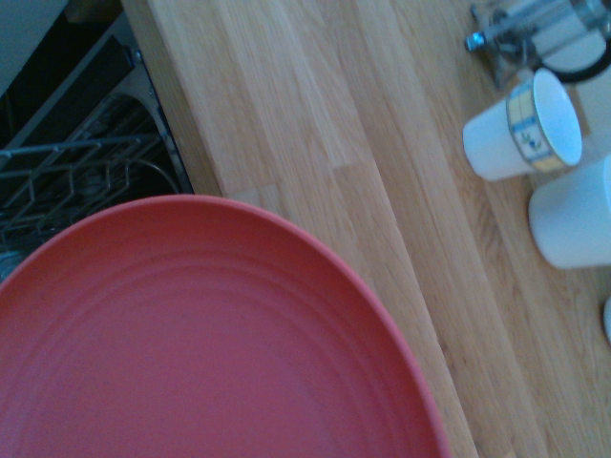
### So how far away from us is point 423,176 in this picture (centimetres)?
48.7 cm

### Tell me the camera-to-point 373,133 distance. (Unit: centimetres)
45.4 cm

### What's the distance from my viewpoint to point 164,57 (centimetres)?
34.1 cm

